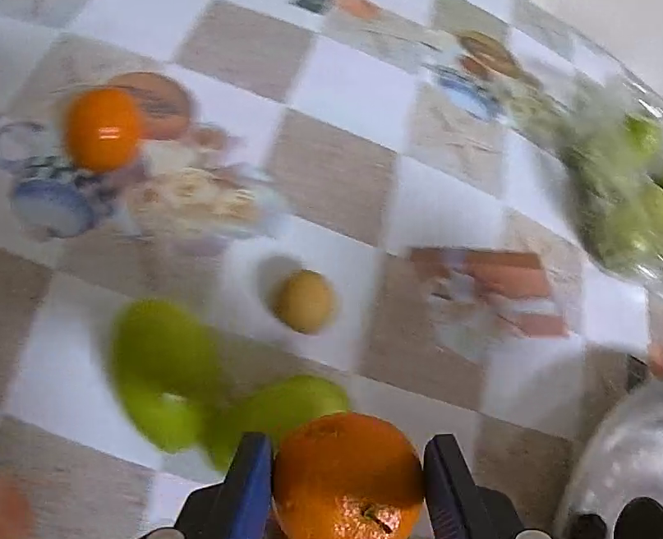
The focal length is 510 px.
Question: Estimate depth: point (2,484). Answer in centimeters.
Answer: Roughly 14.6 centimeters.

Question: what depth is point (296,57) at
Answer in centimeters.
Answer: Its depth is about 26.6 centimeters.

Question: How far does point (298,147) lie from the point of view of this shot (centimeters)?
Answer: I'd estimate 24.4 centimeters.

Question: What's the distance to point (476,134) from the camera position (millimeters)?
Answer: Point (476,134) sits about 290 millimeters away.

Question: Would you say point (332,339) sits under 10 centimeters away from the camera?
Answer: No

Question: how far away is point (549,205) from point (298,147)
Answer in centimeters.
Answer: It's about 15.9 centimeters.

